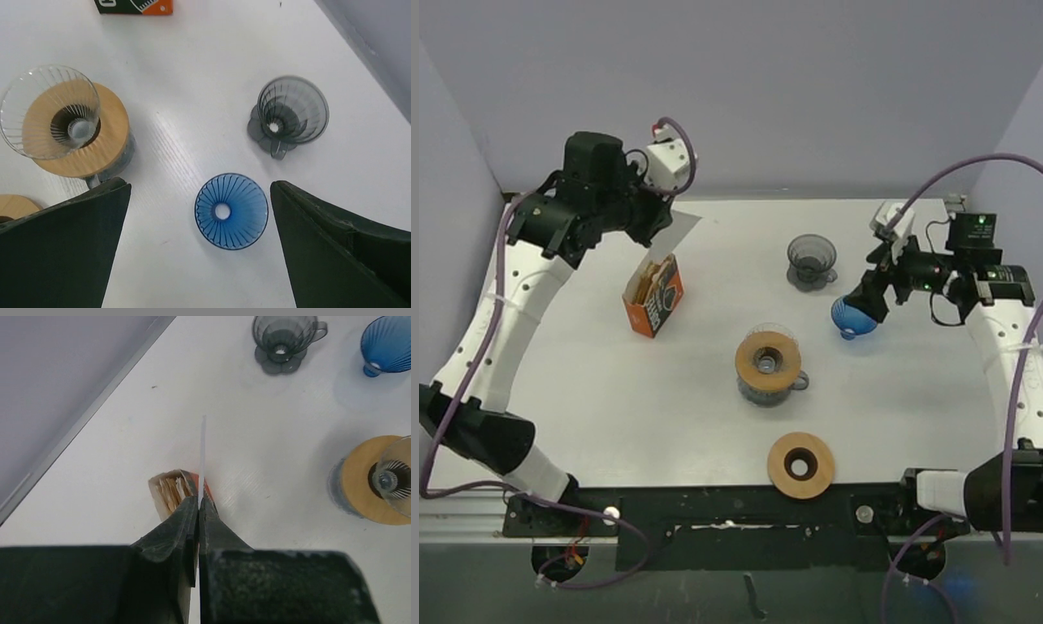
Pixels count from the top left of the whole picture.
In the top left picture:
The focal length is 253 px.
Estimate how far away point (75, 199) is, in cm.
10.3
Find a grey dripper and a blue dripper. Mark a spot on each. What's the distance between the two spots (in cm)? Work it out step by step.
Grey dripper: pixel (290, 116), depth ≈ 41.1 cm
Blue dripper: pixel (231, 211), depth ≈ 39.0 cm
Gap across the image ≈ 18.0 cm
Depth gap = 41.1 - 39.0 = 2.1 cm
Total distance = √(gap across the image² + depth gap²) = √(18.0² + 2.1²) = 18.1 cm
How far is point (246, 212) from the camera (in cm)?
35.6
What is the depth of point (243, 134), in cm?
42.6
